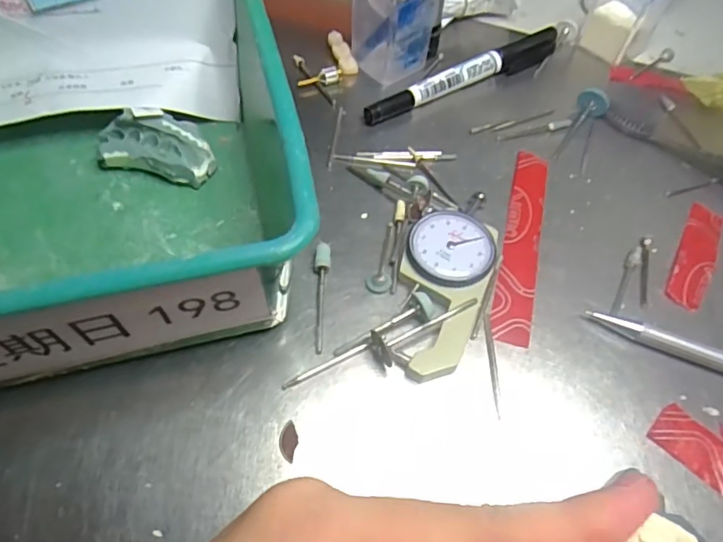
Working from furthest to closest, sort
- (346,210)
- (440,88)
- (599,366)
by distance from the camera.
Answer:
(440,88) → (346,210) → (599,366)

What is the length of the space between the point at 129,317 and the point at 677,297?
0.222m

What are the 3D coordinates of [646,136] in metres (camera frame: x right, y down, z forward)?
(0.154, -0.073, 0.286)

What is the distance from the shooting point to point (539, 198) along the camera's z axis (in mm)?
260

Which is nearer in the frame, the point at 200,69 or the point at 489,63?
the point at 200,69

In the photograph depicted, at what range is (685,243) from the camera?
25.2cm

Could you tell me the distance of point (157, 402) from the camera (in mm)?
193

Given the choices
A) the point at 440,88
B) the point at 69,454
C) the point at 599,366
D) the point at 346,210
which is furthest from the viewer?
the point at 440,88

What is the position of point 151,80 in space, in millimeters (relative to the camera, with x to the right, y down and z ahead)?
(-100, -91, 251)

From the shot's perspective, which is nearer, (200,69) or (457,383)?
(457,383)

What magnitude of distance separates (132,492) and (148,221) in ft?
0.362

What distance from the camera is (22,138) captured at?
0.832ft

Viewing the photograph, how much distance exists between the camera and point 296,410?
7.64 inches

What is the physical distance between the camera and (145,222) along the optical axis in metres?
0.230

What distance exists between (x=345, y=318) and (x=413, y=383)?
3.8 cm

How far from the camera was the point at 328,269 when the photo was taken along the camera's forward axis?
0.223 metres

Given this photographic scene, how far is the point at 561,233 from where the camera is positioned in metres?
0.249

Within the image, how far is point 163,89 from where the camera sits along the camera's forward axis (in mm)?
250

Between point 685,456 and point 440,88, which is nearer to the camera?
point 685,456

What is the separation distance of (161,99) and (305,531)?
0.682 ft

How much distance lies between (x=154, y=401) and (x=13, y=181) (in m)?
0.131

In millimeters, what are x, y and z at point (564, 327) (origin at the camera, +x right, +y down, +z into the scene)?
(85, 24, 221)

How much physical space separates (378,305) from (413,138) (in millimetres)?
105
